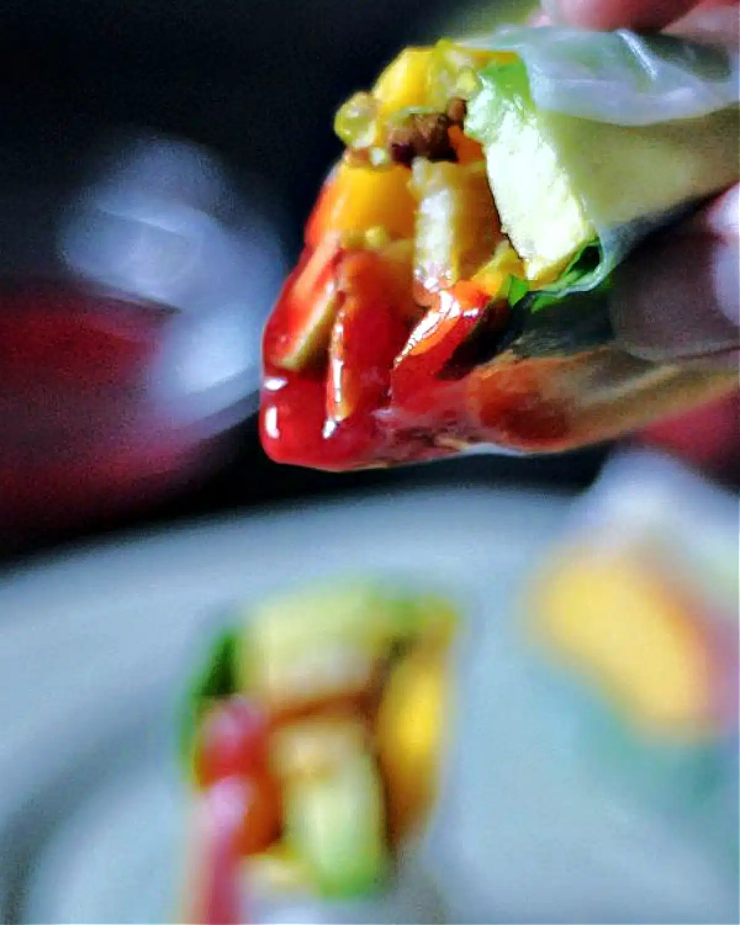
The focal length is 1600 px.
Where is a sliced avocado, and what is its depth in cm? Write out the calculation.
Location: (526, 175)
Edge pixels: (491, 69), (558, 273)
Size in pixels = √((558 − 491)² + (273 − 69)²) = 215 px
Actual size ≈ 2.6 cm
Distance from the camera = focal length × actual size ÷ size in pixels = 1600 × 2.6 ÷ 215 = 19.3 cm
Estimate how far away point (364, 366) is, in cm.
20.3
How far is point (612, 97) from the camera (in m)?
0.194
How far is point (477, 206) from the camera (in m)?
0.203
